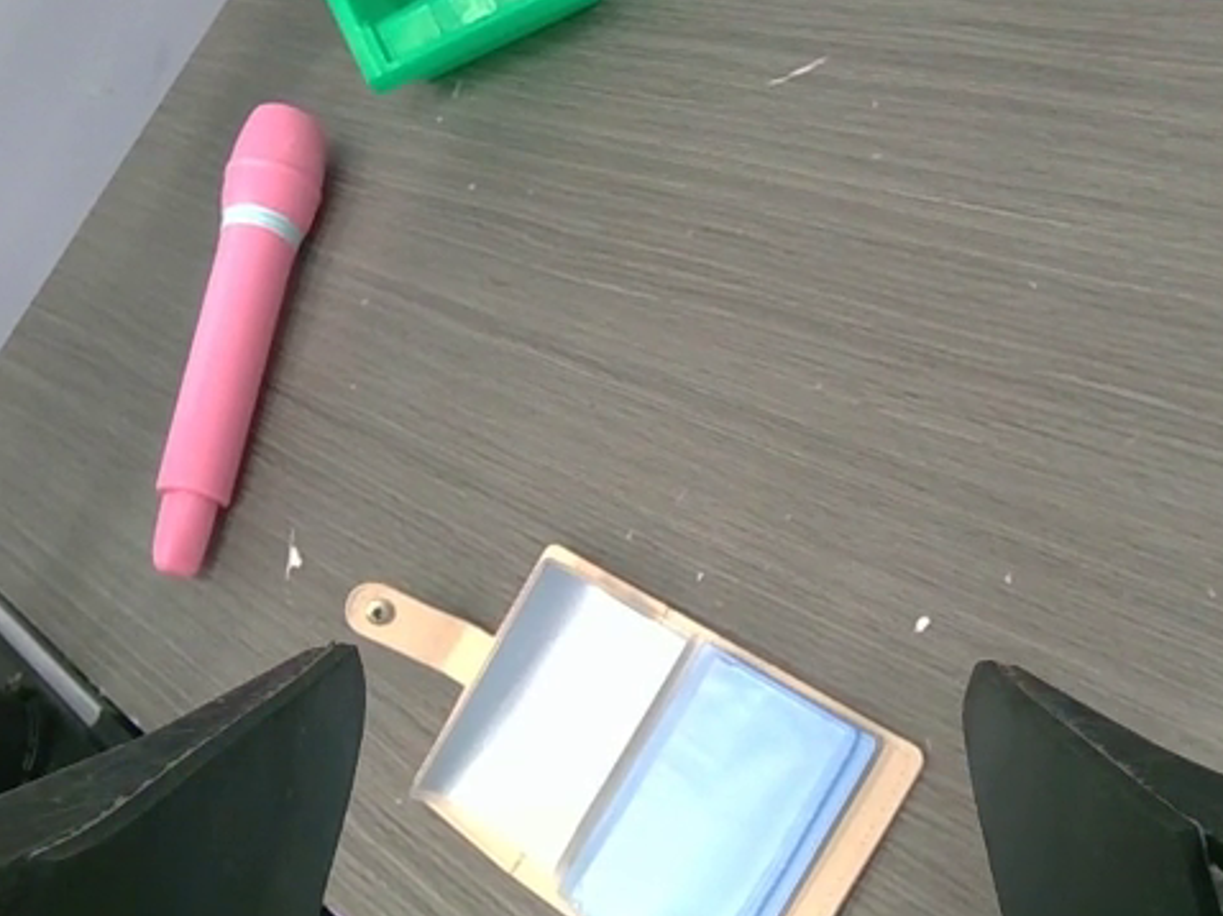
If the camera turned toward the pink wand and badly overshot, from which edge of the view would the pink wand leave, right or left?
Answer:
Right.
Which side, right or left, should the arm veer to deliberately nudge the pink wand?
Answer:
Left.
